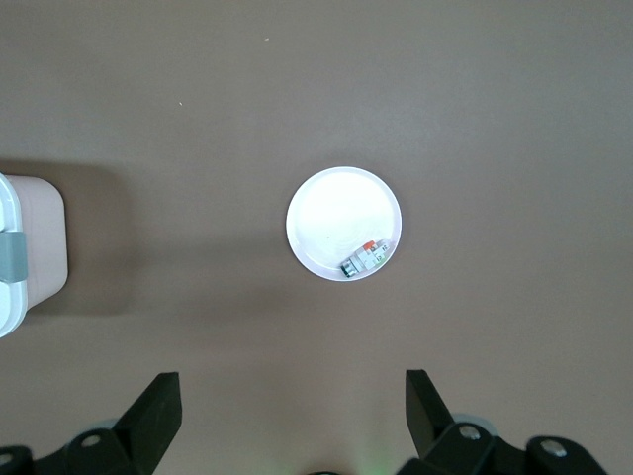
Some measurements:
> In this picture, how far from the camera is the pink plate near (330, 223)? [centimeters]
62.8 cm
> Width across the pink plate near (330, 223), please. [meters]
0.185 m
